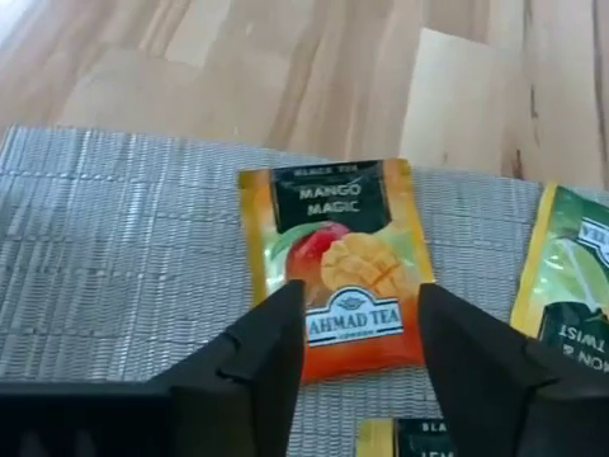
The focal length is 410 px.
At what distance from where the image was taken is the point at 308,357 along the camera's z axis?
0.135 meters

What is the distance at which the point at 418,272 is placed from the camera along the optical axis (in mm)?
147

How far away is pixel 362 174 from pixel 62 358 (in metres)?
0.119

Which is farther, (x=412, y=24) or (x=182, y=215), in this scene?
(x=412, y=24)

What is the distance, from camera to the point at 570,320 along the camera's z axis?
14.4 centimetres

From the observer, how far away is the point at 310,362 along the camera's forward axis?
13.4 cm

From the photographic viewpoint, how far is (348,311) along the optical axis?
0.464 ft

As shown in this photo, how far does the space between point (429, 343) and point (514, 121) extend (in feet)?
0.426

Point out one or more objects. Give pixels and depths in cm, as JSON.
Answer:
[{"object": "orange mango sachet", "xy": [333, 265], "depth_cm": 14.7}, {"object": "green lemon sachet", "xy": [604, 286], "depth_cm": 14.9}, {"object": "grey mat", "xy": [90, 254], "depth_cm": 14.5}]

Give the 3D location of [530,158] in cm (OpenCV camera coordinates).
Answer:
(9.8, -3.1, 17.1)

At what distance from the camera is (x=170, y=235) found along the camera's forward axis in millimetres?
149

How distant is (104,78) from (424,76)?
0.135m

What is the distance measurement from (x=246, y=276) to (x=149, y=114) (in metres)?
0.077

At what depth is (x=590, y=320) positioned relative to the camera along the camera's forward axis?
0.473ft

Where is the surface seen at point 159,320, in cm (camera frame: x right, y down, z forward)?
(-4.8, 3.0, 13.9)

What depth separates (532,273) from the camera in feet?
0.494

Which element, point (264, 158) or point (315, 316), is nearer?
point (315, 316)

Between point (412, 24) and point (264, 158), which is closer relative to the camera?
point (264, 158)
